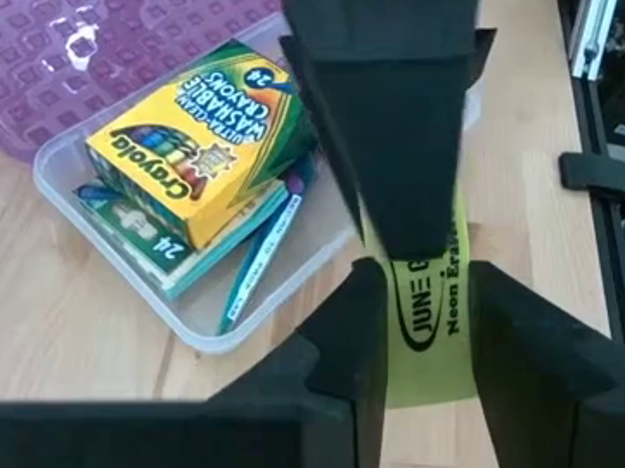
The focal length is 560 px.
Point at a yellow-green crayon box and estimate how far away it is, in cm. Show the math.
Pixel: (206, 141)
Edge pixels: (159, 87), (257, 192)
Span in pixels = √((257 - 159)² + (192 - 87)²) = 144 px
Actual span ≈ 7.5 cm
Distance from the camera = focal length × actual span / span in pixels = 560 × 7.5 / 144 = 29.2 cm
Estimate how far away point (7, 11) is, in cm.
31.4
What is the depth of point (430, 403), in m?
0.101
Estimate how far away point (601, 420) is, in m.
0.054
